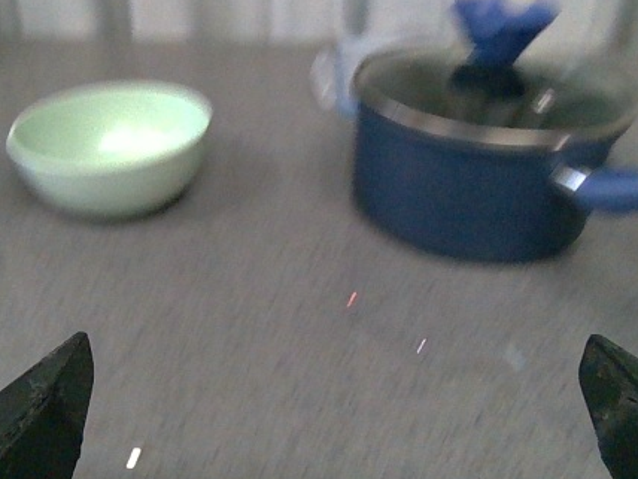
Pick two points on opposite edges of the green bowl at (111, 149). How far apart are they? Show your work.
True size ≈ 12.5 cm
Edge pixels: (6, 149), (203, 149)
Apparent size = 203 - 6 = 197 px
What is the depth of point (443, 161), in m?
0.327
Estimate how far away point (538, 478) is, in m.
0.241
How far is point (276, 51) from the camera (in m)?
0.716
